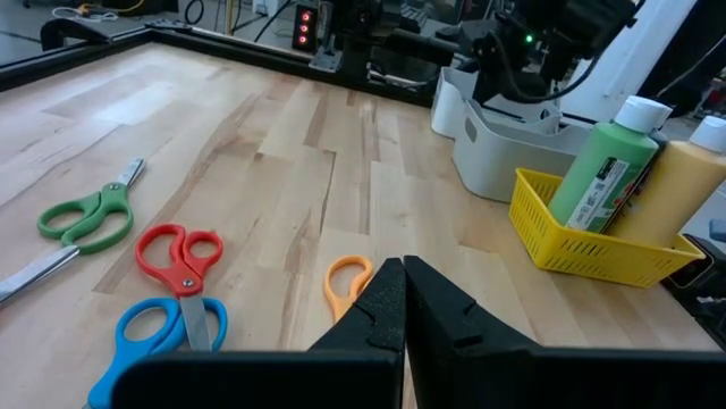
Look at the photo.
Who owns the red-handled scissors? The photo can't show that.
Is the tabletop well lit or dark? It's well lit.
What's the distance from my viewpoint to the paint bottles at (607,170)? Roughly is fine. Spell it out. thirty centimetres
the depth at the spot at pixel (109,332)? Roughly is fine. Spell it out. twenty-one centimetres
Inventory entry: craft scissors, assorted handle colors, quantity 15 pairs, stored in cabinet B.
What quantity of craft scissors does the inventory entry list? 15 pairs
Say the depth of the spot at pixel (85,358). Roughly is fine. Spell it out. nineteen centimetres
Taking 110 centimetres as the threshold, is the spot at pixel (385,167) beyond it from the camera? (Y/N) N
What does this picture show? A wooden table seen past a black gripper, with several colorful pairs of scissors on it, a yellow basket holding two bottles, and light-colored bins.
